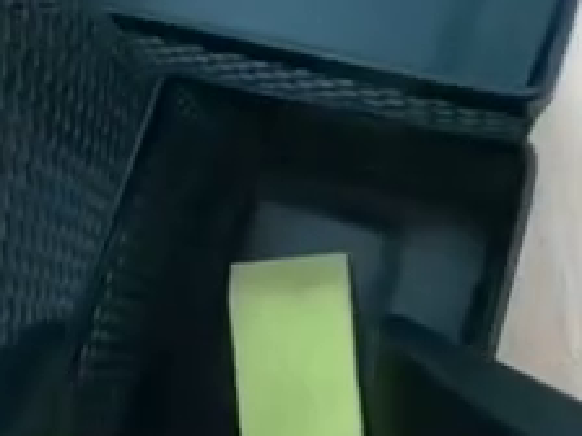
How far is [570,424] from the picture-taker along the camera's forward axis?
7.9cm

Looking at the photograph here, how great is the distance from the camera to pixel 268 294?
0.144m

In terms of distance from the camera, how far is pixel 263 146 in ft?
0.501

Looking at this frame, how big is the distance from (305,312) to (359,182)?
26mm

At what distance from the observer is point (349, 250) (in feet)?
0.491

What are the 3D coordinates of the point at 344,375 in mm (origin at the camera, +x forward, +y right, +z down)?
(140, 8, 25)

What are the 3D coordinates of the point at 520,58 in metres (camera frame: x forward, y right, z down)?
(0.150, 0.038, -0.027)

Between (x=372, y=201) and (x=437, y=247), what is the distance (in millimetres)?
13

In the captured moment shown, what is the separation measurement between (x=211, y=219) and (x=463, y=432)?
0.243ft

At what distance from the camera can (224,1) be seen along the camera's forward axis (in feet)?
0.520

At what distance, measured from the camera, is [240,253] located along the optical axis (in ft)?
0.497

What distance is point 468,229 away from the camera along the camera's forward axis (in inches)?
5.83

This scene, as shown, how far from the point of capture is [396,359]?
0.339 feet

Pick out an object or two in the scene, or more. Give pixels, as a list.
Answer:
- mesh divider (81, 216)
